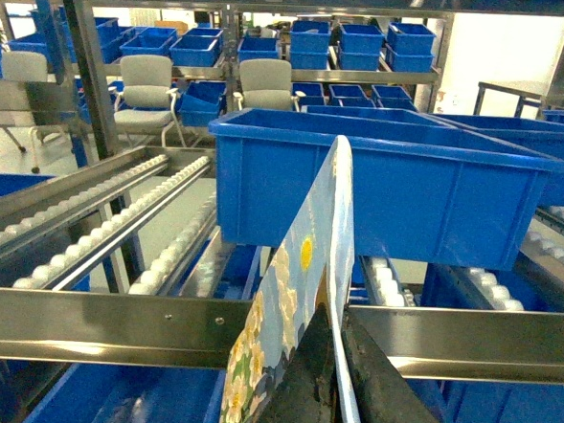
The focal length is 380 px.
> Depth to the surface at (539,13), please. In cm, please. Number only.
102
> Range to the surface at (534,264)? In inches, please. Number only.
23
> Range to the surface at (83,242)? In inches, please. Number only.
25
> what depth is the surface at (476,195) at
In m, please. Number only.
0.50
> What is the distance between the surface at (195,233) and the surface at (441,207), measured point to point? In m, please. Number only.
0.41
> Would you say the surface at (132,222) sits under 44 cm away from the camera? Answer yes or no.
No
